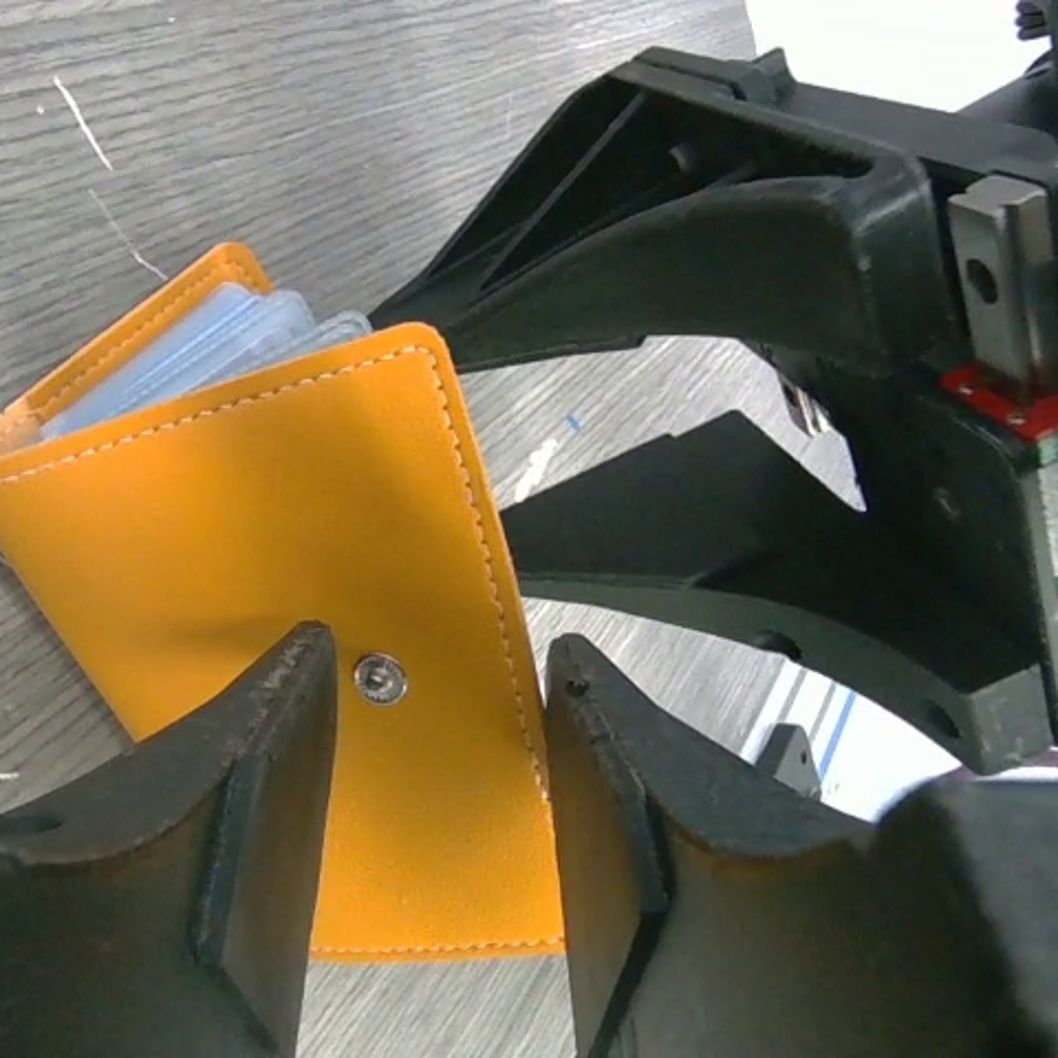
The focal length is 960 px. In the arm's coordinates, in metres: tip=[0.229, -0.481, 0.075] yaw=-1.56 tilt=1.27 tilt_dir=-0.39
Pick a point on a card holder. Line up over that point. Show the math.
Card holder: at (261, 505)
Going straight down, the gripper lands at: (436, 649)
Error right in the image ≈ -0.027 m
Error up in the image ≈ 0.020 m
Image right, in the arm's axes = (cos(yaw), sin(yaw)) = (cos(-1.56), sin(-1.56)) = (0.011, -1.000)
Image up, in the arm's axes = (-sin(yaw), cos(yaw)) = (1.000, 0.011)
Move = error right × image right + error up × image up = -0.027 × (0.011, -1.000) + 0.020 × (1.000, 0.011) = (0.020, 0.027) m
Target = tip + move = (0.229, -0.481) + (0.020, 0.027) = (0.249, -0.454) m
Distance to move = √(0.020² + 0.027²) = 0.034 m
Lined up before the move (within 0.02 m)? 0.034 ≥ 0.02, so no
